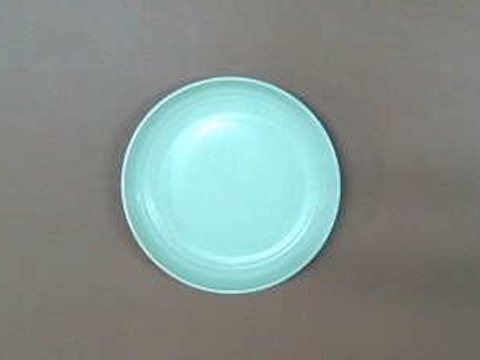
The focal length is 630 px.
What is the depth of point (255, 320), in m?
0.615
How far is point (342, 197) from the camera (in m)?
0.599
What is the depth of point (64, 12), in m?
0.571
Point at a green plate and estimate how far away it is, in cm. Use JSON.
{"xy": [232, 185], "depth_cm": 59.1}
